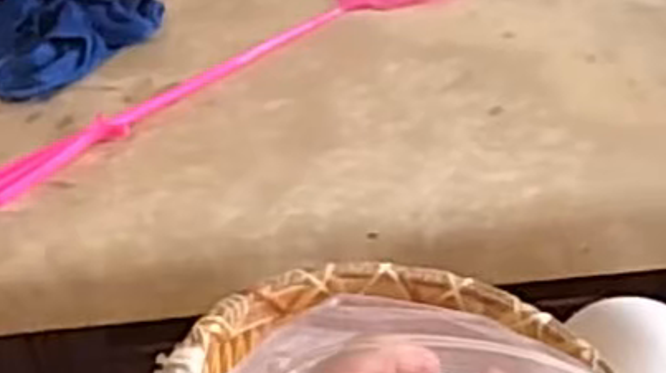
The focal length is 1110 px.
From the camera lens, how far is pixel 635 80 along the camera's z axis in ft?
2.746

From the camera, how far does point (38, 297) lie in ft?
2.343

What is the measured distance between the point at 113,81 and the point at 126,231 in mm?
200

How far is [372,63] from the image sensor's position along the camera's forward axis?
2.892 feet

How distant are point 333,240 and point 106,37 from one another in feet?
1.032

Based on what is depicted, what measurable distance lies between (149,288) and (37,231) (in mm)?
86

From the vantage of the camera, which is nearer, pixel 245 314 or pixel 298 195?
pixel 245 314

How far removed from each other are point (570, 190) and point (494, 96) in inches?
5.37

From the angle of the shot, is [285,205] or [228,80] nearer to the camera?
[285,205]

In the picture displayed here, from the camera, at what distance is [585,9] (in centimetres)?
92.8

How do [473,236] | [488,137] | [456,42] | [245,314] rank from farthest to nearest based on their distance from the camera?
[456,42]
[488,137]
[473,236]
[245,314]

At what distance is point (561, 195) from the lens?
729 millimetres

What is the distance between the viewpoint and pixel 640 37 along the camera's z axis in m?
0.886

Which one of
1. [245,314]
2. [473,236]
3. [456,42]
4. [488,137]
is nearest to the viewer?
[245,314]

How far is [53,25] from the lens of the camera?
0.909 meters

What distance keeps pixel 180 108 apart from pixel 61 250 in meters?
0.172

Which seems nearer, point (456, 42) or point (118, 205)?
point (118, 205)

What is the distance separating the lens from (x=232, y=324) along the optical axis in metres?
0.584

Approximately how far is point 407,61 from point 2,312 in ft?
1.210

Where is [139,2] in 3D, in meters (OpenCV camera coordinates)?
(-0.164, -0.157, 0.943)

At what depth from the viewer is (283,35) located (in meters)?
0.930

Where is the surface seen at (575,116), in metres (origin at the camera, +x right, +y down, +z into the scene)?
(0.173, -0.050, 0.812)

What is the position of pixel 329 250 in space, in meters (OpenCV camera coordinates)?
(-0.002, 0.041, 0.720)
